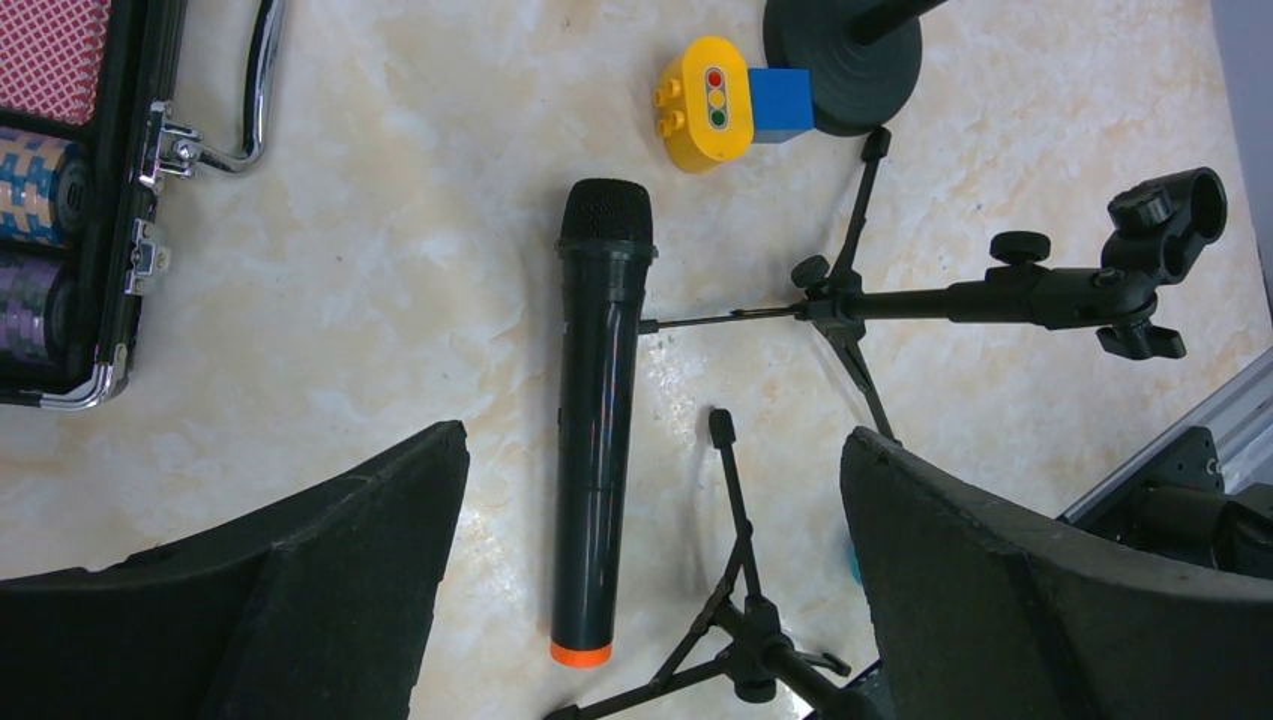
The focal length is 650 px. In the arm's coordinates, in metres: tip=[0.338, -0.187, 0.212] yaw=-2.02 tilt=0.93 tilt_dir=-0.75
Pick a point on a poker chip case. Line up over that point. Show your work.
Poker chip case: pixel (95, 141)
Going straight down, the gripper lands at: (505, 397)
Gap right in the picture ≈ -0.158 m
Gap up in the picture ≈ 0.099 m
Picture right, in the arm's axes = (cos(yaw), sin(yaw)) = (cos(-2.02), sin(-2.02)) = (-0.434, -0.901)
Picture up, in the arm's axes = (-sin(yaw), cos(yaw)) = (0.901, -0.434)
Move = gap right × picture right + gap up × picture up = -0.158 × (-0.434, -0.901) + 0.099 × (0.901, -0.434) = (0.158, 0.099) m
Target = tip + move = (0.338, -0.187) + (0.158, 0.099) = (0.496, -0.088) m
Length of the move = √(0.158² + 0.099²) = 0.186 m
Lined up before moving (within 0.02 m)? 0.186 ≥ 0.02, so no
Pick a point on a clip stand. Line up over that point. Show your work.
Clip stand: pixel (761, 660)
Going straight down, the gripper lands at: (505, 397)
Gap right in the picture ≈ 0.118 m
Gap up in the picture ≈ -0.131 m
Picture right, in the arm's axes = (cos(yaw), sin(yaw)) = (cos(-2.02), sin(-2.02)) = (-0.434, -0.901)
Picture up, in the arm's axes = (-sin(yaw), cos(yaw)) = (0.901, -0.434)
Move = gap right × picture right + gap up × picture up = 0.118 × (-0.434, -0.901) + (-0.131) × (0.901, -0.434) = (-0.169, -0.049) m
Target = tip + move = (0.338, -0.187) + (-0.169, -0.049) = (0.169, -0.236) m
Length of the move = √((-0.169)² + (-0.049)²) = 0.176 m
Lined up before moving (within 0.02 m)? 0.176 ≥ 0.02, so no
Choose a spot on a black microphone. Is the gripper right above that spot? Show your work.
Black microphone: pixel (607, 251)
Going straight down, the gripper lands at: (505, 397)
Gap right in the picture ≈ 0.038 m
Gap up in the picture ≈ 0.069 m
Picture right, in the arm's axes = (cos(yaw), sin(yaw)) = (cos(-2.02), sin(-2.02)) = (-0.434, -0.901)
Picture up, in the arm's axes = (-sin(yaw), cos(yaw)) = (0.901, -0.434)
Move = gap right × picture right + gap up × picture up = 0.038 × (-0.434, -0.901) + 0.069 × (0.901, -0.434) = (0.046, -0.064) m
Target = tip + move = (0.338, -0.187) + (0.046, -0.064) = (0.384, -0.251) m
Length of the move = √(0.046² + (-0.064)²) = 0.079 m
Lined up (within 0.02 m)? 0.079 ≥ 0.02, so no
